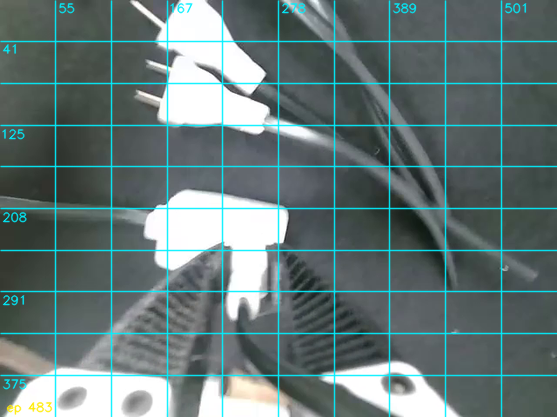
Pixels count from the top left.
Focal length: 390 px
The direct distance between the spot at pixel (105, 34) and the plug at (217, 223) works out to 8.6 cm.
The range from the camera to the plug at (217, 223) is 15.7 cm.
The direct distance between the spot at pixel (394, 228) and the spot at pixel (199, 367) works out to 11.6 cm.
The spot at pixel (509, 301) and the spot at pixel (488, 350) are 2.8 cm apart.
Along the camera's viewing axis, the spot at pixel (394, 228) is 17.7 cm out.
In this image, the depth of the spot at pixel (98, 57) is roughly 15.8 cm.
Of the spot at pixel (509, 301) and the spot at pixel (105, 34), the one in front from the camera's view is the spot at pixel (105, 34).
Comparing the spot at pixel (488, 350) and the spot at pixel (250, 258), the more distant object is the spot at pixel (488, 350).
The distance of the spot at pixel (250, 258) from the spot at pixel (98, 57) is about 10.3 cm.
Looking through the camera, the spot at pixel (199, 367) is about 8.9 cm away.
